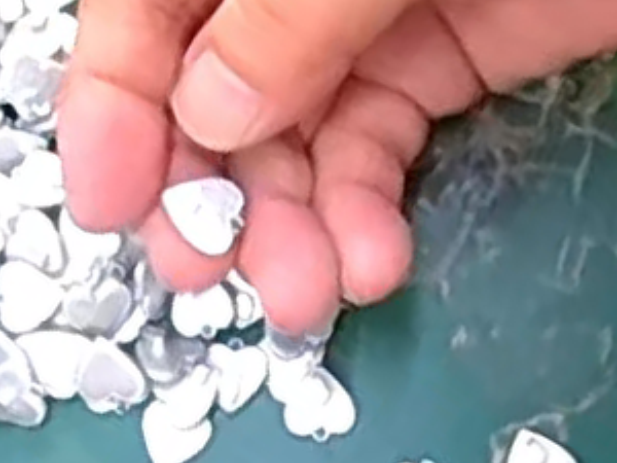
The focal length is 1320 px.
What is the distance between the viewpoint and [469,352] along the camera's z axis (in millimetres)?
238

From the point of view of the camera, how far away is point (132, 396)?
233 millimetres

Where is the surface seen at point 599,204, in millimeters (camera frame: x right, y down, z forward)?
(53, -5, 245)

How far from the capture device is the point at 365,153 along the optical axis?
220 millimetres

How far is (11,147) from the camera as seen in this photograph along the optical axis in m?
0.240

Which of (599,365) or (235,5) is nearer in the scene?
(235,5)

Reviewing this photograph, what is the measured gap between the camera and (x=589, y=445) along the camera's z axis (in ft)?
0.765

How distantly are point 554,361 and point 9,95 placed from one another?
0.362ft

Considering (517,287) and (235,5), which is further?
(517,287)

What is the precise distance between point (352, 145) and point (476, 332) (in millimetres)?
44

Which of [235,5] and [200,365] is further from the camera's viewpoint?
[200,365]

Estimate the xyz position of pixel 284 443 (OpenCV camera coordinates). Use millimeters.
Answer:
(-4, 38, 233)

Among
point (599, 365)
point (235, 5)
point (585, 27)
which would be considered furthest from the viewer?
point (599, 365)

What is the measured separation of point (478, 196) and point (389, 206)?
0.036 metres

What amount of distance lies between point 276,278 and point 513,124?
0.066 meters

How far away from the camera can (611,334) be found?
0.782 ft

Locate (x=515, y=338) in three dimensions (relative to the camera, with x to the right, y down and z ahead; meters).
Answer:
(0.037, 0.019, 0.239)

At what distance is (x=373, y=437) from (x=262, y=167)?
0.176 feet

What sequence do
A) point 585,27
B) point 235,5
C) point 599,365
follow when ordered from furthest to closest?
point 599,365, point 585,27, point 235,5

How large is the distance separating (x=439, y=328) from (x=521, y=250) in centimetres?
2.1

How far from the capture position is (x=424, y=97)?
0.745 feet

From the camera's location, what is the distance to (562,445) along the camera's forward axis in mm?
232

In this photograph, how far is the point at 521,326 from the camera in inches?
9.44
